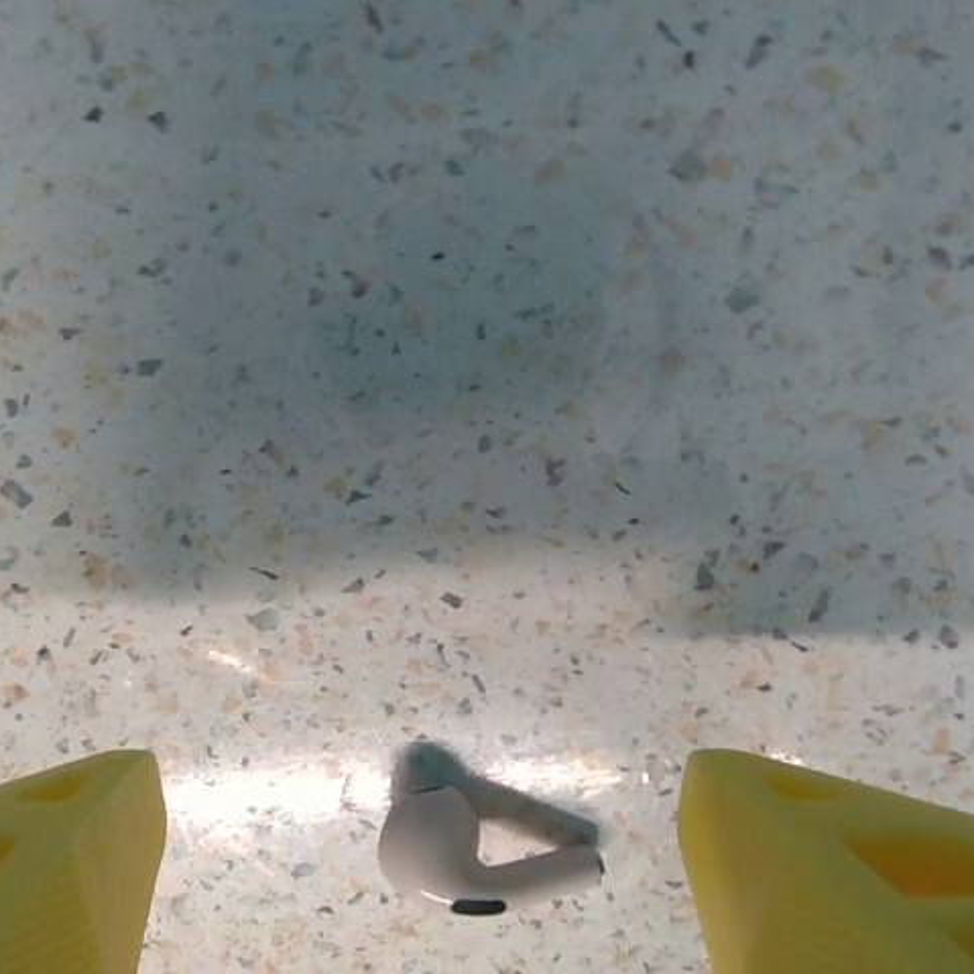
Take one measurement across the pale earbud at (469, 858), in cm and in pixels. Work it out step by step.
True size ≈ 2.7 cm
Endpoints: (384, 822), (556, 896)
Size in pixels = √((556 - 384)² + (896 - 822)²) = 187 px
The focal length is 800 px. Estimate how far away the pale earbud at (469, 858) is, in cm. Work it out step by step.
Distance = focal length × true size / size in pixels = 800 × 2.7 / 187 = 11.6 cm
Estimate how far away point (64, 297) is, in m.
0.107
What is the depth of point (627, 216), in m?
0.098
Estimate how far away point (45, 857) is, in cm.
6.7
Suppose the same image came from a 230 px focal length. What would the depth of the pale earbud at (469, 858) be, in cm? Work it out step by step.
Distance = focal length × true size / size in pixels = 230 × 2.7 / 187 = 3.3 cm
